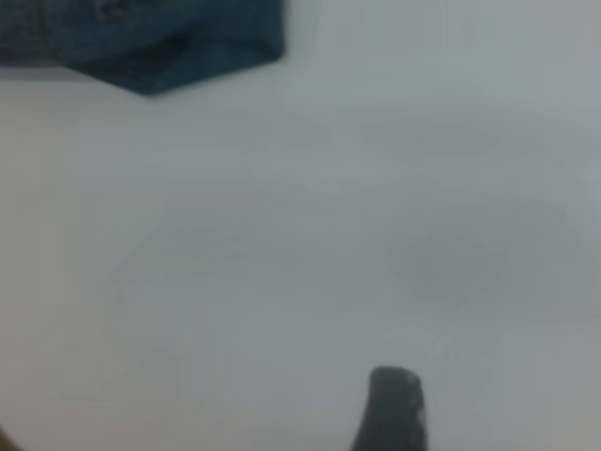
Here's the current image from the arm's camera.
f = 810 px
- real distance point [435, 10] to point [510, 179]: 13.5 cm.
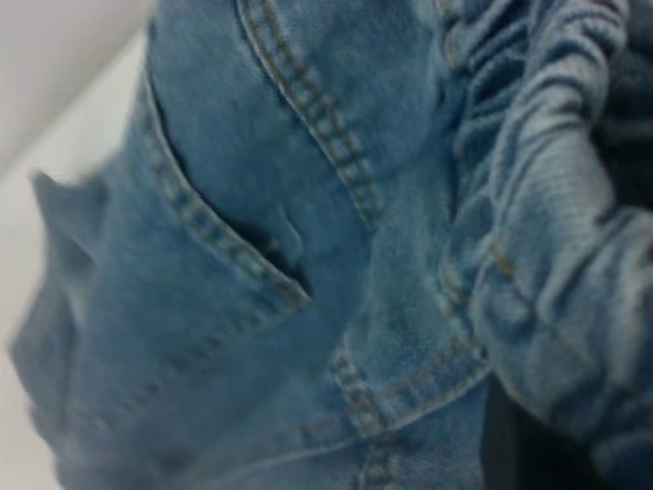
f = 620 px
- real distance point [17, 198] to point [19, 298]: 10.9 cm.
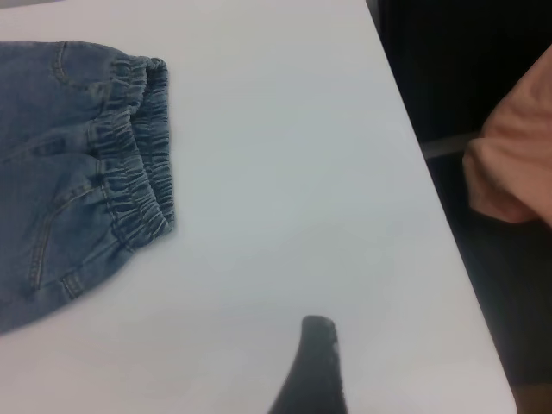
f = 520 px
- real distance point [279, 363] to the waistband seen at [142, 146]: 26.5 cm.
